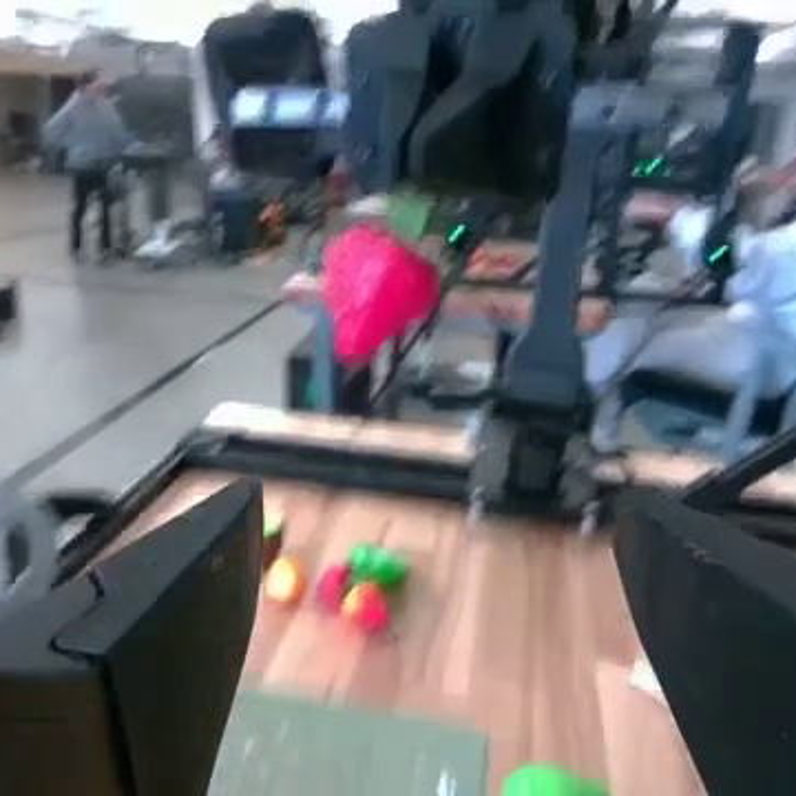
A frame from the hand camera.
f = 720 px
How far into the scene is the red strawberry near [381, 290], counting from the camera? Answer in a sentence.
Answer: The camera is 7.3 inches from the red strawberry near [381, 290].
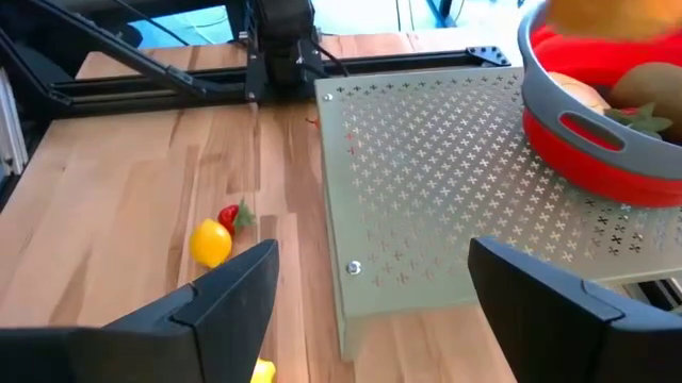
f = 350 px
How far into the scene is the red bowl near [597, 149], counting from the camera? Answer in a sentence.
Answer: The camera is 6.9 inches from the red bowl near [597, 149].
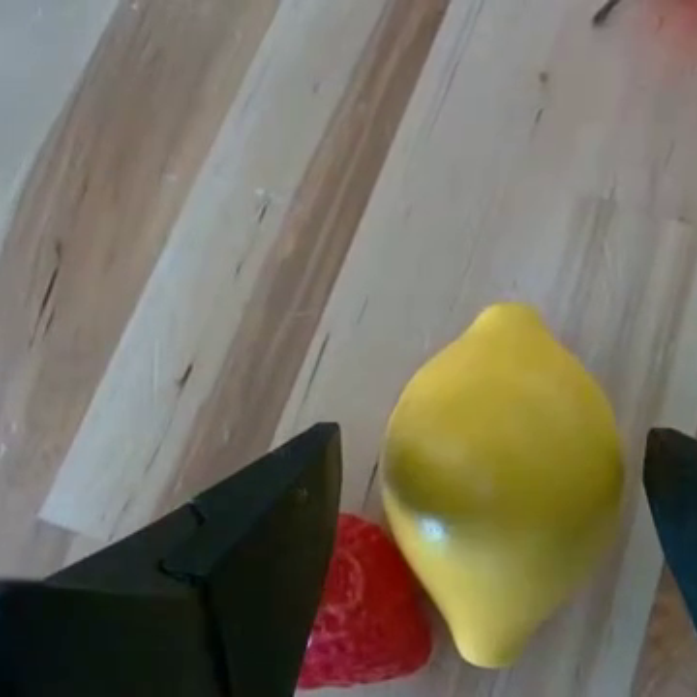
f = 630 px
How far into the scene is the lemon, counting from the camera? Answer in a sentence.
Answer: The camera is 3.8 inches from the lemon.
